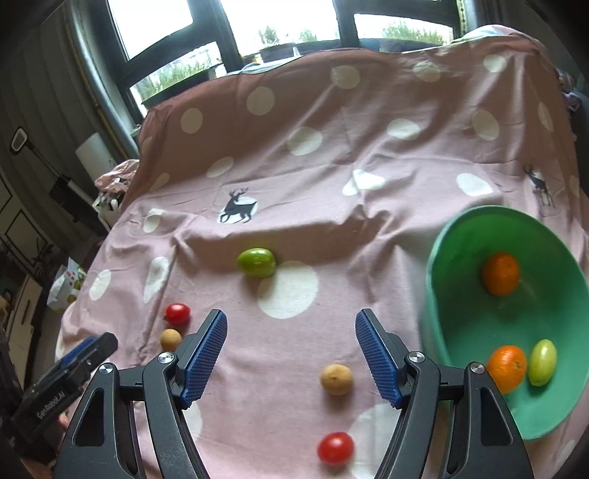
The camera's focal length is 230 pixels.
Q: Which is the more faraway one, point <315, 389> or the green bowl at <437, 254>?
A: Point <315, 389>.
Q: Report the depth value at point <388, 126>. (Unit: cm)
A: 36.9 cm.
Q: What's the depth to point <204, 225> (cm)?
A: 30.4 cm.
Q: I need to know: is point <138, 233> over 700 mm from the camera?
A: No.
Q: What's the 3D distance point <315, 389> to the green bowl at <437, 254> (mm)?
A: 147 mm.
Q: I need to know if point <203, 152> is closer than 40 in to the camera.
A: Yes.
